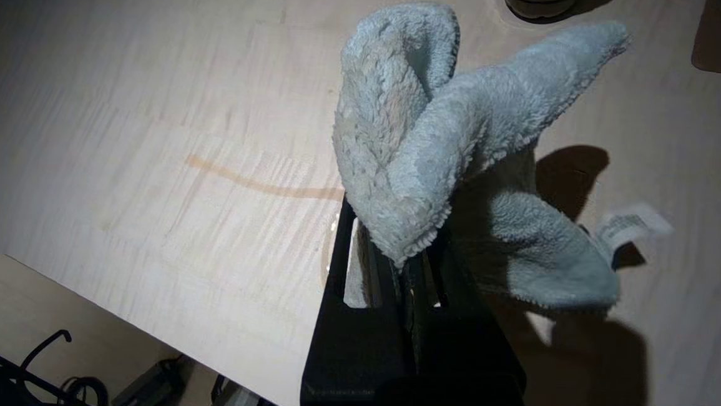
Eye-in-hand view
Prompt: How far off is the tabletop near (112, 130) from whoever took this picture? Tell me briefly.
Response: Around 46.4 cm.

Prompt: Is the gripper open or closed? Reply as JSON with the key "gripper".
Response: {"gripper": "closed"}

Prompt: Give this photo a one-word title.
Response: Grasp

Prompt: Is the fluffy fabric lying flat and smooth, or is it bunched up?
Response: It is bunched up, with folds sticking out in different directions.

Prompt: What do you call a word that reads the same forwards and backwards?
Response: A palindrome

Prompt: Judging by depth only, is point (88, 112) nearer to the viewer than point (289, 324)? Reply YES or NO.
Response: NO.

